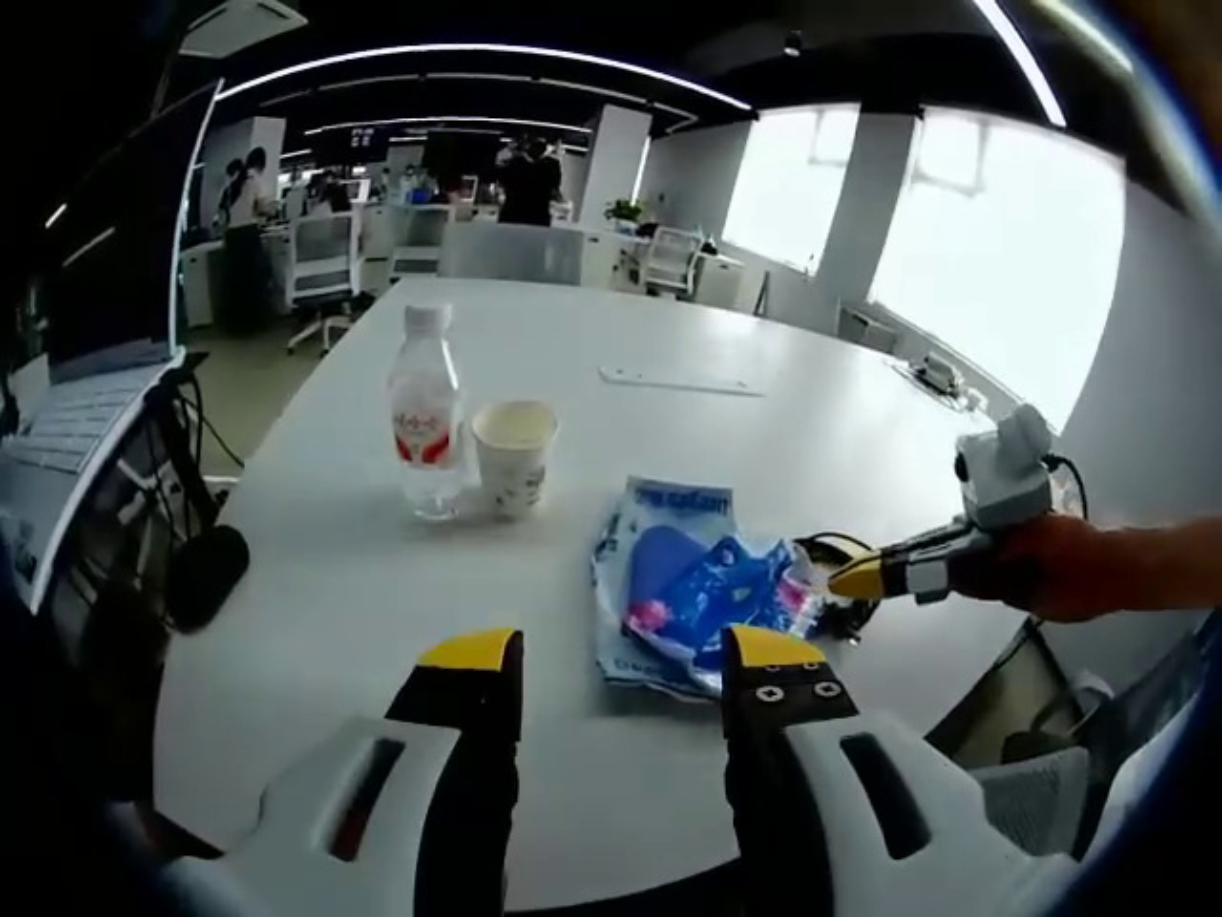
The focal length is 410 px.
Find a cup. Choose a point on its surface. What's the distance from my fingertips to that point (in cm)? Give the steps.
Where the fingertips would meet: at (615, 611), depth ~ 12.4 cm
Cup: at (516, 430), depth ~ 31.8 cm
Ahead = object depth - fingertip depth = 31.8 - 12.4 = 19.4 cm
Right of the fingertips ~ -8.3 cm
Down from the fingertips ~ -7.0 cm
Distance = sqrt(ahead**2 + right**2 + down**2) = sqrt(19.4**2 + (-8.3)**2 + (-7.0)**2) = 22.2 cm
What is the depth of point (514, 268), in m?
1.037
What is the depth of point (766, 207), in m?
3.495
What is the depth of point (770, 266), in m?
3.435
